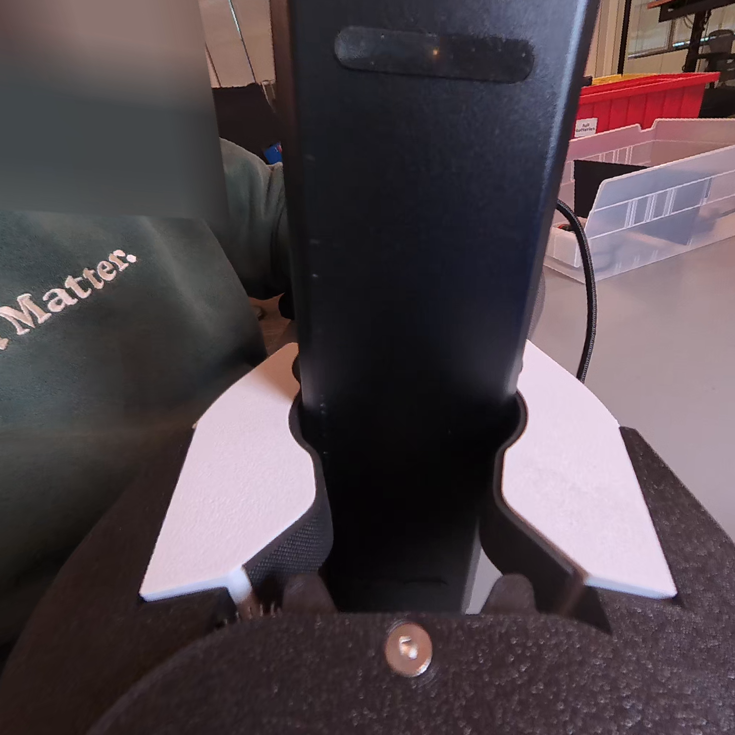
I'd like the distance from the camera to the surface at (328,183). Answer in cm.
It's about 6.7 centimeters away.
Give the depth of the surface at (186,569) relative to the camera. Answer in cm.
6.6 centimeters or so.
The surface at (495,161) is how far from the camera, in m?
Around 0.063 meters.
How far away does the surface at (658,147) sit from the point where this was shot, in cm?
About 52.3 centimeters from the camera.
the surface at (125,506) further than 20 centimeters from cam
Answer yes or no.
no
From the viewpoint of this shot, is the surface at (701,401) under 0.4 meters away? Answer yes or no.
yes
